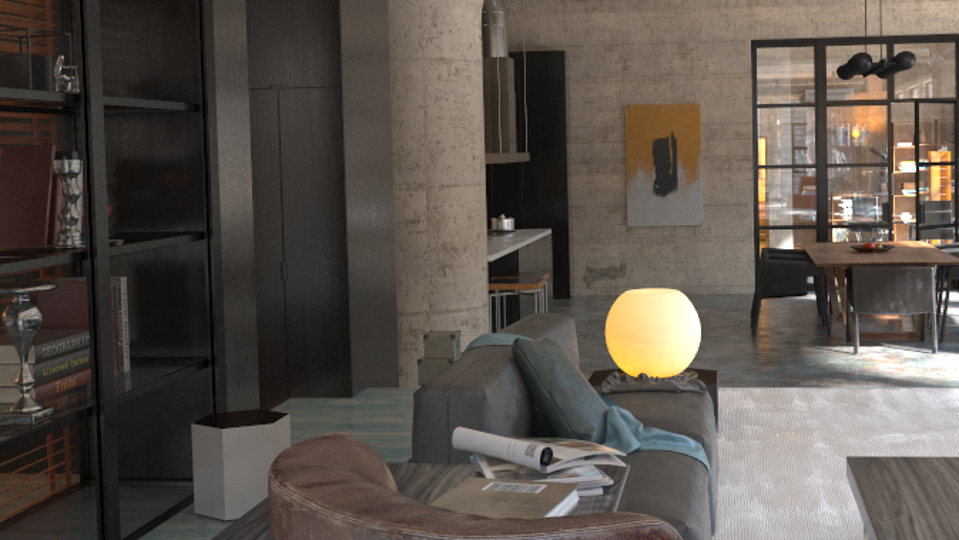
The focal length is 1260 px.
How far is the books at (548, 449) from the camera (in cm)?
302.3
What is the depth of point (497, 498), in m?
2.498
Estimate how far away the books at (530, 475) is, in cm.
295.2
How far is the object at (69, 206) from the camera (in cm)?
431.4
